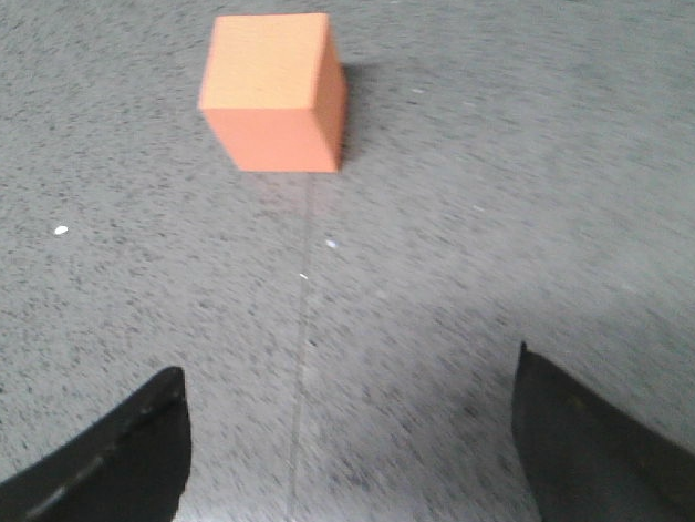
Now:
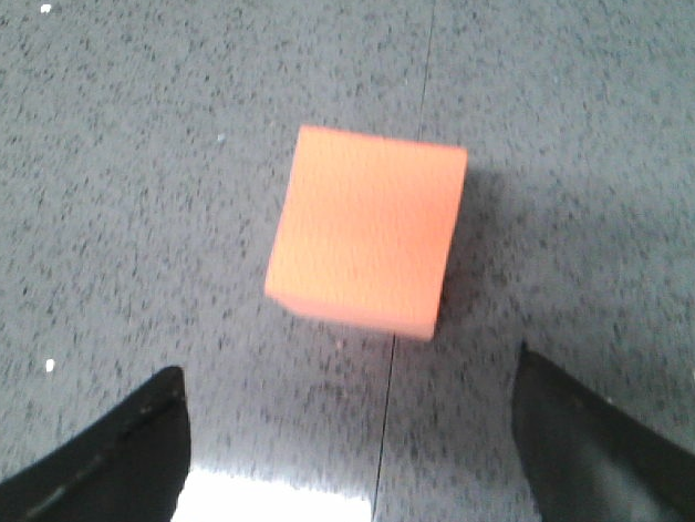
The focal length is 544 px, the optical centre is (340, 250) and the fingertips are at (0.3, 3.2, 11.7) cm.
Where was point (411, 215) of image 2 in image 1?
[291, 52]
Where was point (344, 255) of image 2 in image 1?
[250, 80]
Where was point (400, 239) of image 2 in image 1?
[285, 66]
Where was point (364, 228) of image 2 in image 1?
[261, 64]
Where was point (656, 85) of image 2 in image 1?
out of view
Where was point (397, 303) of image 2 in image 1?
[287, 101]
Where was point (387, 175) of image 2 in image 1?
[274, 33]
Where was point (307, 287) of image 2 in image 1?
[226, 102]
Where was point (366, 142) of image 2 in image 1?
[260, 18]
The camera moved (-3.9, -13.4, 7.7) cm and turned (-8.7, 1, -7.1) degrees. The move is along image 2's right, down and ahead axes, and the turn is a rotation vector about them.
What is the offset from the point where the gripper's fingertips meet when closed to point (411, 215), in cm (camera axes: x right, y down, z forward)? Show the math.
Same point in image 1: (291, 52)
Lens distortion: small
With the camera's turn undone = (291, 52) rotated by (8.7, -1, 7.1) degrees = (310, -54)
Shift in y = -54 - 215 = -269 px
Pixels from centre = -54 - 250 = -304 px
Depth = (focal length * move down - pixels from centre * move ahead) / shift = (544 * (-13.4) - (-304) * 7.7) / (-269) = (-7289.6 - (-2340.8)) / (-269) = -4948.8 / (-269) = 18.4 cm
Right of the camera = (x - centre x) * depth / focal length = (411 - 340) * 18.4 / 544 = 2.4 cm
Down from the camera = (y - centre y) * depth / focal length = (215 - 250) * 18.4 / 544 = -1.2 cm
Offset = (right, down, depth) - fingertips = (2.4, -1.2, 18.4) - (0.3, 3.2, 11.7) = (2.1, -4.4, 6.7) cm
Between the fingers? no
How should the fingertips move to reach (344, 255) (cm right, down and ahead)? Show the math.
Same point in image 1: (250, 80)
Lens distortion: small
With the camera's turn undone = (250, 80) rotated by (8.7, -1, 7.1) degrees = (263, -28)
Shift in y = -28 - 255 = -283 px
Pixels from centre = -28 - 250 = -278 px
Depth = (focal length * move down - pixels from centre * move ahead) / shift = (544 * (-13.4) - (-278) * 7.7) / (-283) = (-7289.6 - (-2140.6)) / (-283) = -5149 / (-283) = 18.2 cm
Right of the camera = (x - centre x) * depth / focal length = (344 - 340) * 18.2 / 544 = 0.1 cm
Down from the camera = (y - centre y) * depth / focal length = (255 - 250) * 18.2 / 544 = 0.2 cm
Offset = (right, down, depth) - fingertips = (0.1, 0.2, 18.2) - (0.3, 3.2, 11.7) = (-0.2, -3.0, 6.5) cm
Between the fingers? no
